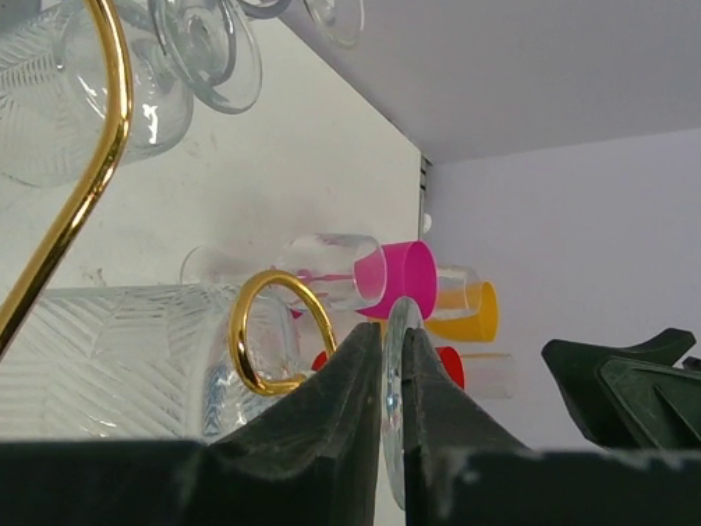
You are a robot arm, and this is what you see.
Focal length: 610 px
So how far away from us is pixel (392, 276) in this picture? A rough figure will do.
Seen from the camera, pixel (392, 276) lies at a depth of 59 cm.
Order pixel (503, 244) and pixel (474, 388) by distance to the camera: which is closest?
Checking pixel (503, 244) against pixel (474, 388), the one with less depth is pixel (474, 388).
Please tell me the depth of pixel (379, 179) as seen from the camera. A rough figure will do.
Pixel (379, 179) is at a depth of 91 cm.
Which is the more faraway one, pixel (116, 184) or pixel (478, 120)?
Between pixel (116, 184) and pixel (478, 120), the more distant from the lens is pixel (478, 120).
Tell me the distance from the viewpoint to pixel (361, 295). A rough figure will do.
Relative to the camera, pixel (361, 295) sits at a depth of 49 cm.
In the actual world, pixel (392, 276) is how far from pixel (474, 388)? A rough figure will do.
The actual distance between pixel (392, 276) and pixel (474, 388) is close to 21 cm.
